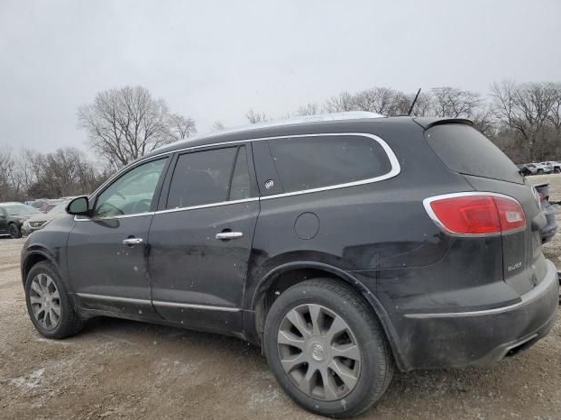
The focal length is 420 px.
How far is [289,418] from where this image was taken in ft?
8.28

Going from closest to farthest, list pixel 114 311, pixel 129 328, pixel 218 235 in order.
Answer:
1. pixel 218 235
2. pixel 114 311
3. pixel 129 328

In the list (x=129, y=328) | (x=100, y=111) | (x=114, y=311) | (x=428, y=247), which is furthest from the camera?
(x=100, y=111)

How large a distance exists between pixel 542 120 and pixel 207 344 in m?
85.6

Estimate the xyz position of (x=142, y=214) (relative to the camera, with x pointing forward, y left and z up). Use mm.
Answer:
(3397, 1112, -40)

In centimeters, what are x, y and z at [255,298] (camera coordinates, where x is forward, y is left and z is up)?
(272, 16, -57)

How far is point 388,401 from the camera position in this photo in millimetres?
2636

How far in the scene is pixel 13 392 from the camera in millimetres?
3108

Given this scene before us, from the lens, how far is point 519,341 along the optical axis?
2201mm

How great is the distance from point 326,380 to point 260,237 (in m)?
0.93

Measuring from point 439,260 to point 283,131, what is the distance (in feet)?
4.35

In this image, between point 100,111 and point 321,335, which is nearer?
point 321,335

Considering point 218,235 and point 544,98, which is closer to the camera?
point 218,235

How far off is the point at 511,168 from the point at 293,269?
5.11 feet

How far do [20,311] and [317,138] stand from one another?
4660 mm

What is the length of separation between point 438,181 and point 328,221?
63 centimetres

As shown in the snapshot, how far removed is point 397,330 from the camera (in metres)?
2.24

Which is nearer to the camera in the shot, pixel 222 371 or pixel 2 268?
pixel 222 371

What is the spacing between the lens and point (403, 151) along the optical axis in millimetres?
2414

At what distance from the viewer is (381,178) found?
7.88ft

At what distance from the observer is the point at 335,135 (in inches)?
104

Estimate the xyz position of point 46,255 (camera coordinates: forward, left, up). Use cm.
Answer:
(406, 226, -44)

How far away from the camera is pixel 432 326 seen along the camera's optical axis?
2.18m
